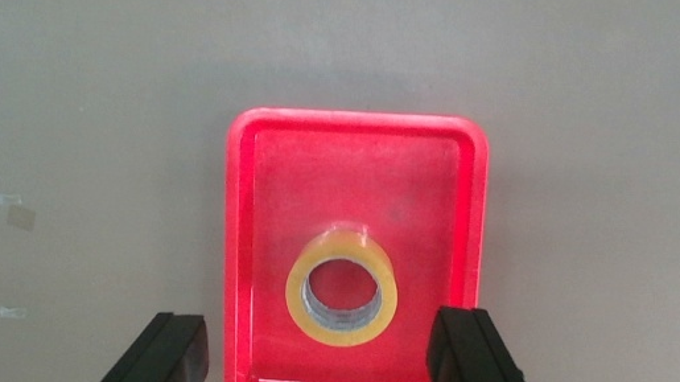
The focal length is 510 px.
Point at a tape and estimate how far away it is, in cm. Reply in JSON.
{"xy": [338, 328], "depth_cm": 52.8}
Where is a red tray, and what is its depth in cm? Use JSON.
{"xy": [396, 177], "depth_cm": 55.0}
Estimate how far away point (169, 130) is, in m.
0.554
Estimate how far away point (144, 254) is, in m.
0.570
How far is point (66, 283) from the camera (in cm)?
57.6
